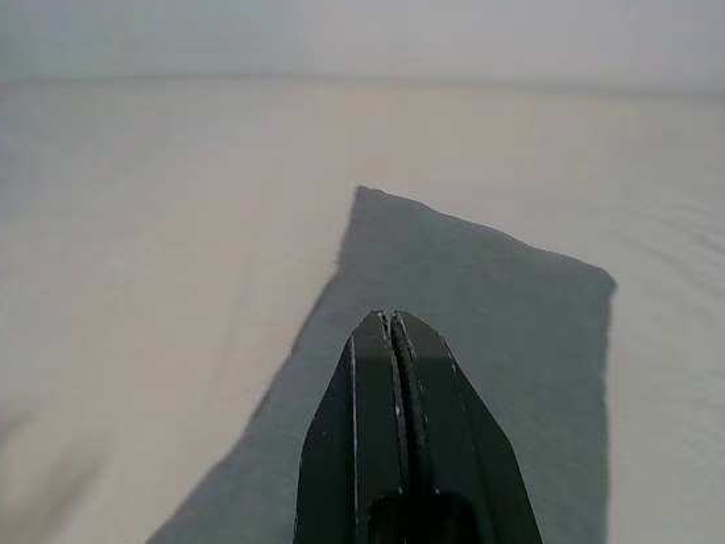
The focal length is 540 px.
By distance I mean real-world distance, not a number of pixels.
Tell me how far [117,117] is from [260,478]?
0.691 metres

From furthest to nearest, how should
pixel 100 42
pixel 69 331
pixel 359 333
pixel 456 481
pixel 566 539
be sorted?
pixel 100 42, pixel 69 331, pixel 566 539, pixel 359 333, pixel 456 481

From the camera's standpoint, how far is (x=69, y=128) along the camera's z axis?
804 mm

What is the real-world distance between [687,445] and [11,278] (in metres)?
0.661

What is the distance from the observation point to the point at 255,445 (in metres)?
0.337

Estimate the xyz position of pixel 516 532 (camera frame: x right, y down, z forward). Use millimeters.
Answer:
(18, 31, 66)

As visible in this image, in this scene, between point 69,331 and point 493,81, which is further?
point 493,81

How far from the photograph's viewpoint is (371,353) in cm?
9.0

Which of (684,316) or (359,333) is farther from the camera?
(684,316)

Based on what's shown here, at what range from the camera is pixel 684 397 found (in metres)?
0.487

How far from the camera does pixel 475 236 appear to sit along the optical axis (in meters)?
0.470

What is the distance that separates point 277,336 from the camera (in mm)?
499

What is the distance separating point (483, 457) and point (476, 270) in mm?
372

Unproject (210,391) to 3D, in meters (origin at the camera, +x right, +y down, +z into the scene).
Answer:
(-0.130, 0.102, 0.454)

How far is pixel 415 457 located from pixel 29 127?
94.0 cm

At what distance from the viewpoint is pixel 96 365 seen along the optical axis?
473 mm

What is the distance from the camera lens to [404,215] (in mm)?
492

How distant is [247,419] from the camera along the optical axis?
0.437 metres

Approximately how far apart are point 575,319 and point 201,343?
0.320 meters

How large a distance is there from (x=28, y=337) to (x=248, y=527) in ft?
1.075

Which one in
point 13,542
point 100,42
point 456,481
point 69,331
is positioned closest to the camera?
point 456,481

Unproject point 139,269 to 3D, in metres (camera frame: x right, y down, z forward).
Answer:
(-0.237, -0.003, 0.561)

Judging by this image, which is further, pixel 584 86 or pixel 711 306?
pixel 584 86
